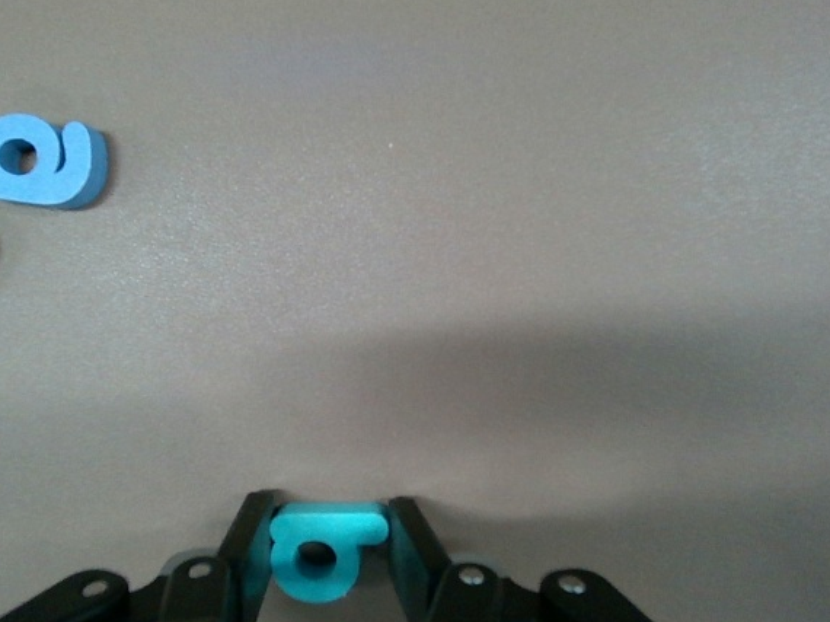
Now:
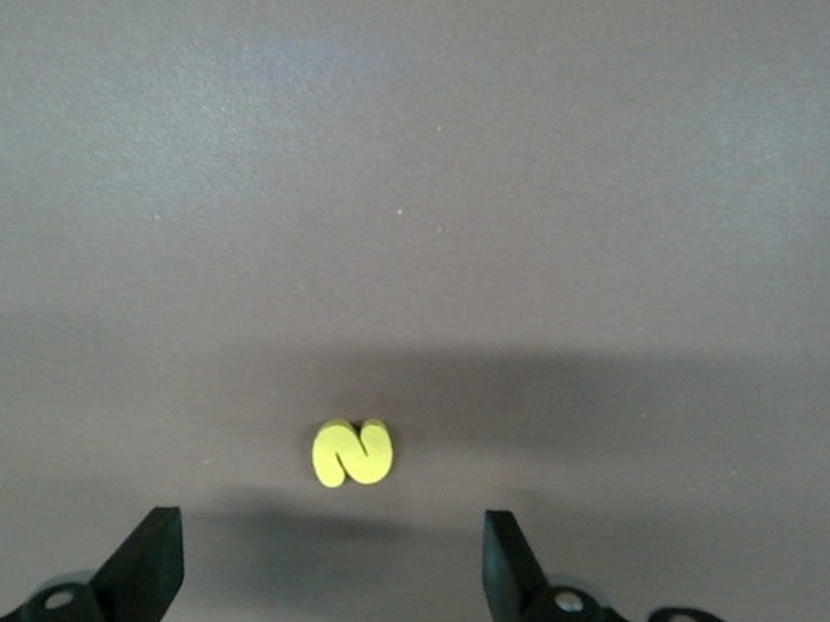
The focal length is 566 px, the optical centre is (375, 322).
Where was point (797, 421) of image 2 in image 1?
out of view
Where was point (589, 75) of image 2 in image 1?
[493, 510]
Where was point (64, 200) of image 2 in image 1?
out of view
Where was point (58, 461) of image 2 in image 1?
out of view
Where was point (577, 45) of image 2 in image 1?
[473, 483]
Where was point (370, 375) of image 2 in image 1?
out of view
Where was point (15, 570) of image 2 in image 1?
out of view
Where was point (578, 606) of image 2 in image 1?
on the gripper
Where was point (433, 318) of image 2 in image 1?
out of view
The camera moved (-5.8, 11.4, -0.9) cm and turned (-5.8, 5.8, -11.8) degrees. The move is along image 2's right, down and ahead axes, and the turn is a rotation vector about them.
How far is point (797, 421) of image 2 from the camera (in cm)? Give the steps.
Match in image 1: out of view, so can't triangulate
Depth: about 18.2 cm
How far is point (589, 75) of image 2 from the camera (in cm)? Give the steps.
Match in image 1: (493, 510)
Lens distortion: small
With the camera's turn undone = (493, 510) rotated by (5.8, -5.8, 11.8) degrees = (399, 460)
Shift in y = 460 - 75 = 385 px
Pixels from centre = 460 - 322 = 138 px
Depth = (focal length * move down - pixels from centre * move ahead) / shift = (566 * 11.4 - 138 * (-0.9)) / 385 = (6452.4 - (-124.2)) / 385 = 6576.6 / 385 = 17.1 cm
